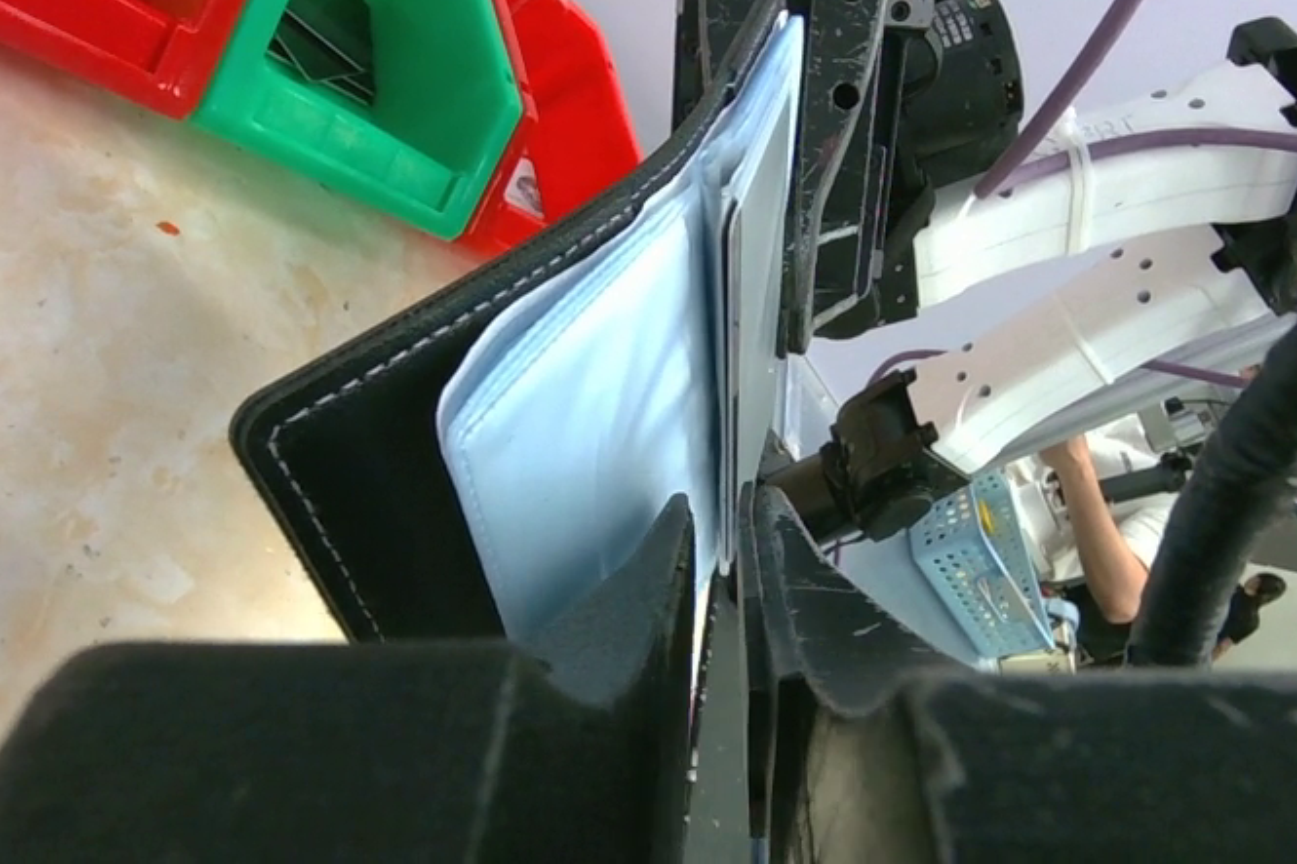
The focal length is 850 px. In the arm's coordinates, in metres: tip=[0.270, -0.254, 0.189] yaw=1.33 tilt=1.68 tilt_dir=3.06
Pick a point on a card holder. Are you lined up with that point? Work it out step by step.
Card holder: at (332, 430)
Going straight down, the gripper lands at: (171, 784)
Gap right in the picture ≈ -0.065 m, ignoring height (the point only appears right of the landing spot because of the viewpoint)
Gap up in the picture ≈ -0.037 m, ignoring height (the point only appears above the landing spot because of the viewpoint)
Picture right, in the arm's axes = (cos(yaw), sin(yaw)) = (cos(1.33), sin(1.33)) = (0.238, 0.971)
Picture up, in the arm's axes = (-sin(yaw), cos(yaw)) = (-0.971, 0.238)
Move = gap right × picture right + gap up × picture up = -0.065 × (0.238, 0.971) + (-0.037) × (-0.971, 0.238) = (0.020, -0.072) m
Goal = tip + move = (0.270, -0.254) + (0.020, -0.072) = (0.290, -0.326) m
Distance to move = √(0.020² + (-0.072)²) = 0.075 m
Lined up (within 0.02 m)? 0.075 ≥ 0.02, so no
